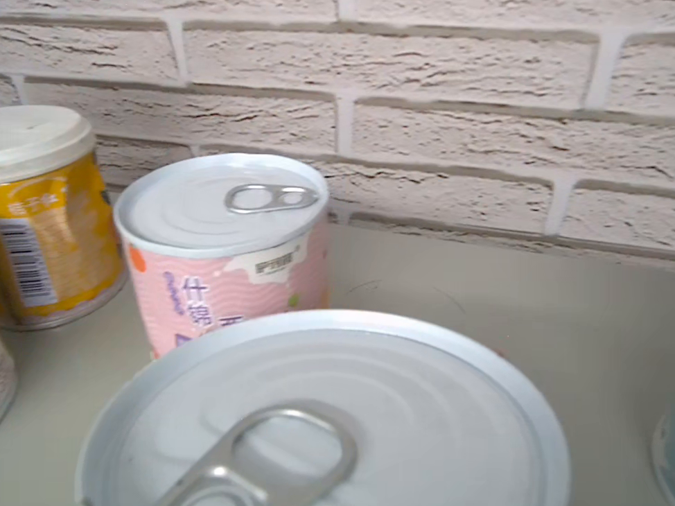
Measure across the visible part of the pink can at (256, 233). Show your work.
Actual size: about 6.7 cm
Edge pixels: (130, 270), (327, 213)
Size in pixels = sqrt((327 - 130)^2 + (270 - 213)^2) = 205 px
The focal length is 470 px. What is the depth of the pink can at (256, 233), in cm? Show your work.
Distance = focal length * actual size / size in pixels = 470 * 6.7 / 205 = 15.4 cm
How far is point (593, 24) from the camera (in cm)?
29.0
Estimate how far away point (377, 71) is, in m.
0.342
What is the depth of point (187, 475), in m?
0.072
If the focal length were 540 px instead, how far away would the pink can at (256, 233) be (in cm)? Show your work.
Distance = focal length * actual size / size in pixels = 540 * 6.7 / 205 = 17.6 cm
